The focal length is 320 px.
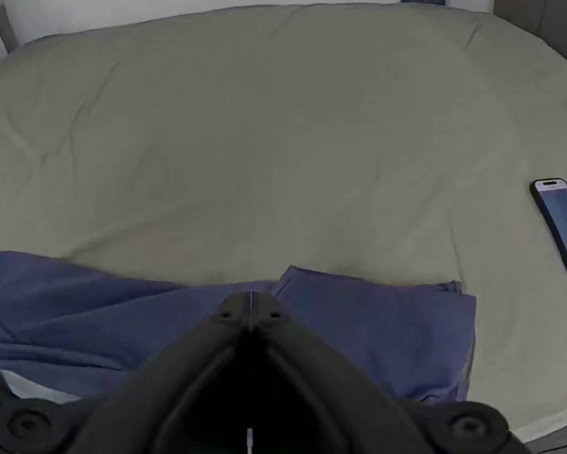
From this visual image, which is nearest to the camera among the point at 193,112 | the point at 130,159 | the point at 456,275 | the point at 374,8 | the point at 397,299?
the point at 397,299

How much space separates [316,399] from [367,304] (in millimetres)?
221

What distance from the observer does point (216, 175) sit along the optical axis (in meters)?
0.41

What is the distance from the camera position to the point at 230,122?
0.47 m

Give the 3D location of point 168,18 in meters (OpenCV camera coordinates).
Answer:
(-0.408, -0.730, 0.916)

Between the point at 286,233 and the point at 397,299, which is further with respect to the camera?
the point at 286,233

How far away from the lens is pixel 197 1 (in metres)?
0.95

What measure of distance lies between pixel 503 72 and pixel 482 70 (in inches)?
1.92

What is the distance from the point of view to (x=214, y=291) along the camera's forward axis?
11.95 inches

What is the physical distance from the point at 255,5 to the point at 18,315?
3.739 feet

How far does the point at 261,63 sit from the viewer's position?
59.7 cm

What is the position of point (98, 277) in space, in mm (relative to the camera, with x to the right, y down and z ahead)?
(-196, 64, 310)

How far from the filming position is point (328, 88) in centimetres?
52.1

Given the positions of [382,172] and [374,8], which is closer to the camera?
[382,172]

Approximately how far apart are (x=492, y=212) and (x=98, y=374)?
45.2cm

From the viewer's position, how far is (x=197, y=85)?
55.1cm

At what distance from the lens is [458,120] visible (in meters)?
0.44

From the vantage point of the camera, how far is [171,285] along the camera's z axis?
0.31 metres

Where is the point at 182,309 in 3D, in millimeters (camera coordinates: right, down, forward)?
(-91, 80, 286)

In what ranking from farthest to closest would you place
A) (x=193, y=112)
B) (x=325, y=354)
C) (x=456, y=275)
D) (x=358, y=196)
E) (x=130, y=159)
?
(x=193, y=112)
(x=130, y=159)
(x=358, y=196)
(x=456, y=275)
(x=325, y=354)

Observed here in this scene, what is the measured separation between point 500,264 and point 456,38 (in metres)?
0.65

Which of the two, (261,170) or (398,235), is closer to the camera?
(398,235)

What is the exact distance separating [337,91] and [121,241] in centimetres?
41.4
